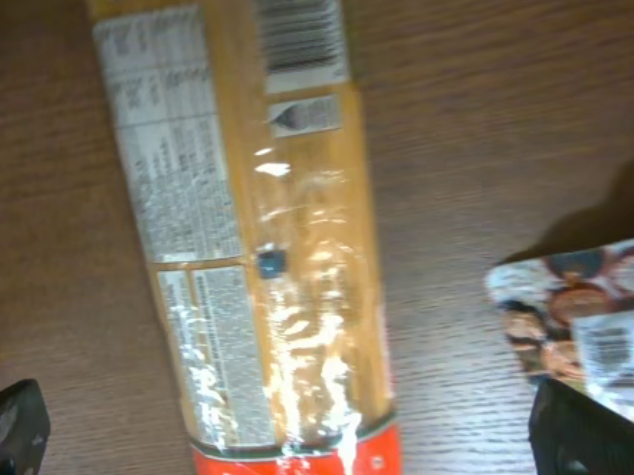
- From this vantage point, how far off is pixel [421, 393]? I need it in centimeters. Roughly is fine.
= 21
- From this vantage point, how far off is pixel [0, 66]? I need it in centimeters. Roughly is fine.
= 17
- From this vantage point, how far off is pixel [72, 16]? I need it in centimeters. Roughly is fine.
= 17
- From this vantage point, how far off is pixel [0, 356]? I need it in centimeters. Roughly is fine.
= 20
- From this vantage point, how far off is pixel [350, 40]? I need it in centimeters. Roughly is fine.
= 17
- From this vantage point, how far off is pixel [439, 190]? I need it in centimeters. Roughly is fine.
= 19
